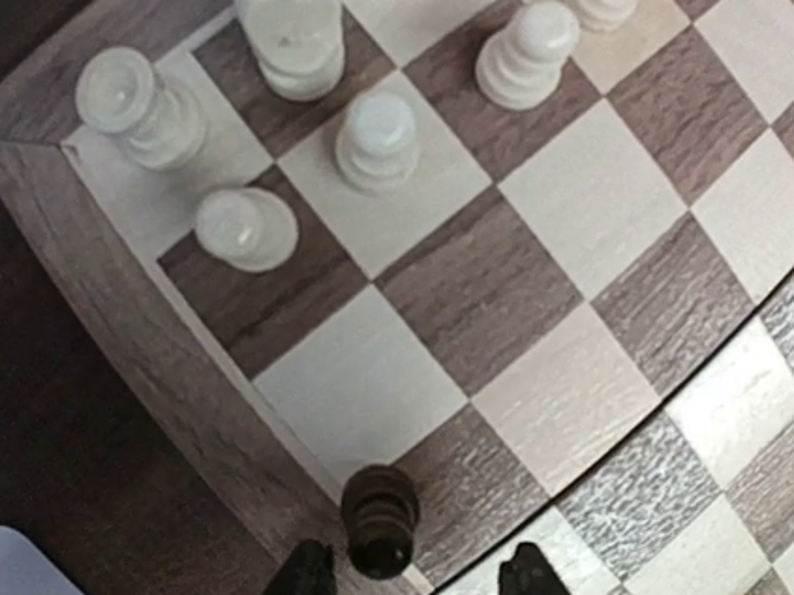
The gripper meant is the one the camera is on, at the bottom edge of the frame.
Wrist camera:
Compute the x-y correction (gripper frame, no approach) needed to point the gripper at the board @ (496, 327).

1.5 centimetres right and 2.2 centimetres up

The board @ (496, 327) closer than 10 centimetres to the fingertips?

Yes

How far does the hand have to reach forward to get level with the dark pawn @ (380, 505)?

~1.3 centimetres

